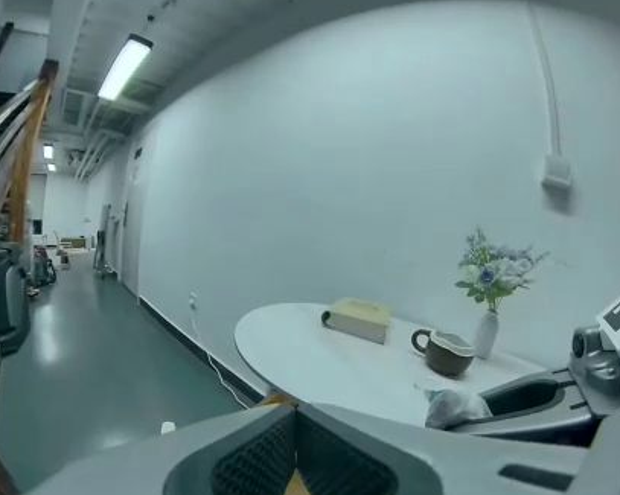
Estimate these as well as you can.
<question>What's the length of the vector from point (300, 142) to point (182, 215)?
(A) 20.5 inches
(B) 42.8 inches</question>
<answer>(B)</answer>
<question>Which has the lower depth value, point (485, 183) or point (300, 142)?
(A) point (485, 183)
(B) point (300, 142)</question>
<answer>(A)</answer>
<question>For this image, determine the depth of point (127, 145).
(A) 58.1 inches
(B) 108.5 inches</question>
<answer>(B)</answer>
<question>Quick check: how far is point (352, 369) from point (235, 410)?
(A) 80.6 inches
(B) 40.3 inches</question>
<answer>(B)</answer>
